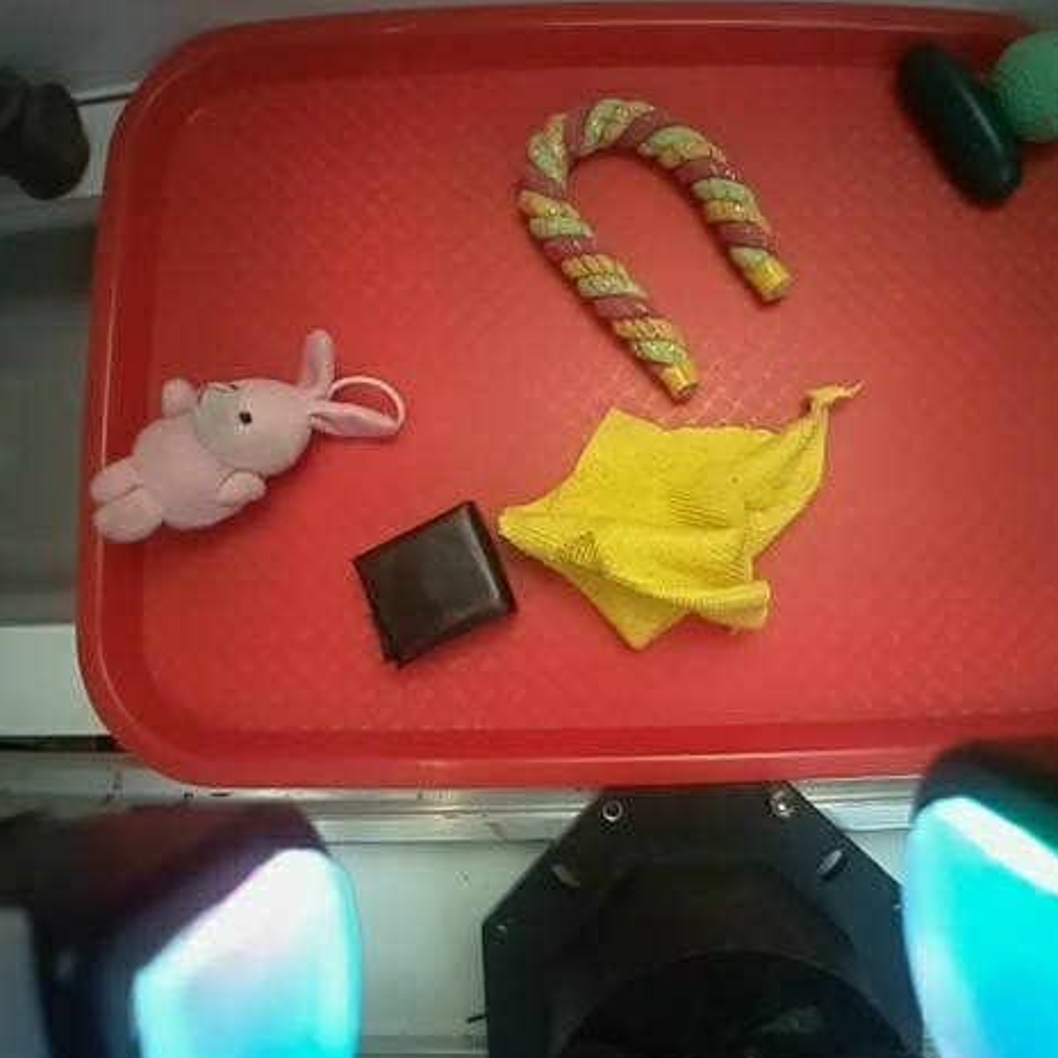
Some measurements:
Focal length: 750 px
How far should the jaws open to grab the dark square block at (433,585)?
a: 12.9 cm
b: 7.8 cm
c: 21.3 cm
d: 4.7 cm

d: 4.7 cm

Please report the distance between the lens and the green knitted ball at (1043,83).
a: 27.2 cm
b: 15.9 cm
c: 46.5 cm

a: 27.2 cm

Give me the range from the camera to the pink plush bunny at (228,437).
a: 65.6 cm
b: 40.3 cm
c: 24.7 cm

c: 24.7 cm

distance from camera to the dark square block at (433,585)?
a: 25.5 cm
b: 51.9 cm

a: 25.5 cm

